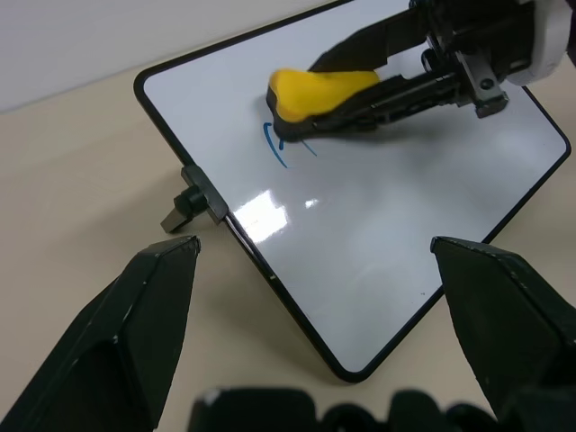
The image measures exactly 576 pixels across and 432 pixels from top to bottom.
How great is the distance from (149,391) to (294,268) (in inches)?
4.61

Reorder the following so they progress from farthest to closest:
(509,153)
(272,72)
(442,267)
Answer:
(509,153) > (272,72) > (442,267)

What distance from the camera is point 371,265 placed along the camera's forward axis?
0.642 ft

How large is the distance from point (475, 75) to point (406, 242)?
9.4cm

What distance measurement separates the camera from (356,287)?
189 mm

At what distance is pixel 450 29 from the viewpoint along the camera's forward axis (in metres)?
0.170

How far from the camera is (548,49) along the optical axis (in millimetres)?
165

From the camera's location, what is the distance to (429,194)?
0.224 meters

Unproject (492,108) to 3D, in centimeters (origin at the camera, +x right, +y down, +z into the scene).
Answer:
(9.6, -5.2, 16.6)

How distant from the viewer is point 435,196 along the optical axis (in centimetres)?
22.5

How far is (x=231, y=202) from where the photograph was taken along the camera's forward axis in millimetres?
180

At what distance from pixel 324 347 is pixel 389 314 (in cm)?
4.2

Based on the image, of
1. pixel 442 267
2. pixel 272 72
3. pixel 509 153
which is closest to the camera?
pixel 442 267

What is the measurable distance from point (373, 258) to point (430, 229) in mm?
47

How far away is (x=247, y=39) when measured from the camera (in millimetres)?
212

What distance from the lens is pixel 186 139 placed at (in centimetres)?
18.2

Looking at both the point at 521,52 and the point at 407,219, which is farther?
the point at 407,219

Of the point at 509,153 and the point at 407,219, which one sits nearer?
the point at 407,219

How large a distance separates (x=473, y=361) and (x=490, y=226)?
7.05 inches

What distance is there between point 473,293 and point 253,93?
16.2 cm

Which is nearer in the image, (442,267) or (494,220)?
(442,267)

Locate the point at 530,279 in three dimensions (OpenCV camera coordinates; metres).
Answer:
(0.049, 0.012, 0.070)

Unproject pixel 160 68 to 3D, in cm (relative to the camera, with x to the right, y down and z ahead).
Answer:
(-6.8, -8.0, 18.8)
